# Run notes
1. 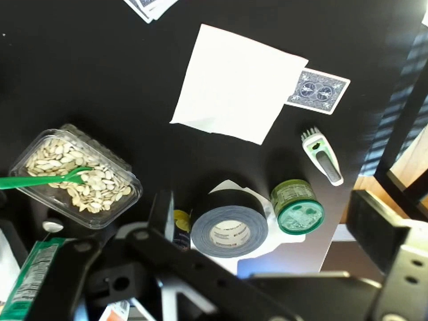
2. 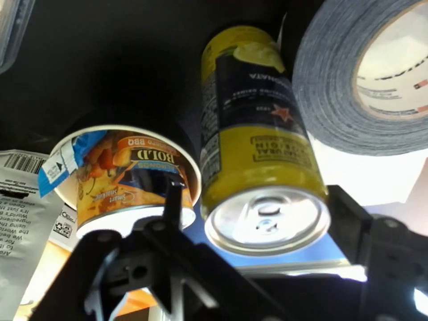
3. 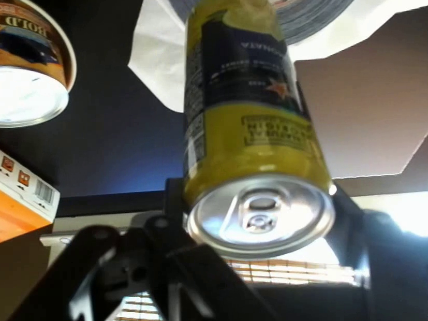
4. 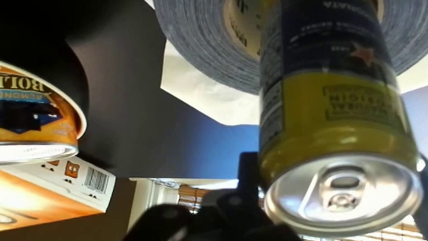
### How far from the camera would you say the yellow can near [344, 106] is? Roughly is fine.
Approximately 5 inches.

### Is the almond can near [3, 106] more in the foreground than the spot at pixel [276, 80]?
No.

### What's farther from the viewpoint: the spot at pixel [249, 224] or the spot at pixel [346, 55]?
The spot at pixel [346, 55].

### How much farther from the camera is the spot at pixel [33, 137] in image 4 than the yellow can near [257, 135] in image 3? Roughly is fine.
5 inches.

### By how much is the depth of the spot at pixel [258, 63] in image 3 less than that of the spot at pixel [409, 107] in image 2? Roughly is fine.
3 inches.

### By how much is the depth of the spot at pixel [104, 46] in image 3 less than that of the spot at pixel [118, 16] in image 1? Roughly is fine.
3 inches.

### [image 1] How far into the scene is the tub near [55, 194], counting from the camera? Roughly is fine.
Approximately 21 inches.

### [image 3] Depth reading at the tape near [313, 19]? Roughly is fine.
Approximately 12 inches.

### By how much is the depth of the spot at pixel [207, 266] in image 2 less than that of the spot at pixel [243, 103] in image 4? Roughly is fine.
11 inches.

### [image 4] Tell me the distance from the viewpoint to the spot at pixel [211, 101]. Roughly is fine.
Approximately 14 inches.

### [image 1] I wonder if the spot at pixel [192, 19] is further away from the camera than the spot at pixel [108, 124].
No.

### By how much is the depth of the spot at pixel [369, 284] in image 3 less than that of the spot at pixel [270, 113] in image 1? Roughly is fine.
17 inches.

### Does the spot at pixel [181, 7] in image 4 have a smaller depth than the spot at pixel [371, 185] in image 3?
Yes.

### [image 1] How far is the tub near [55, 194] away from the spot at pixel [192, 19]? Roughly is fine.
Approximately 14 inches.

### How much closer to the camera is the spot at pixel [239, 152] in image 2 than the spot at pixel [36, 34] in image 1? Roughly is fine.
12 inches.

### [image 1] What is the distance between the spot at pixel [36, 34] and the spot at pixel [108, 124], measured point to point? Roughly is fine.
Approximately 6 inches.

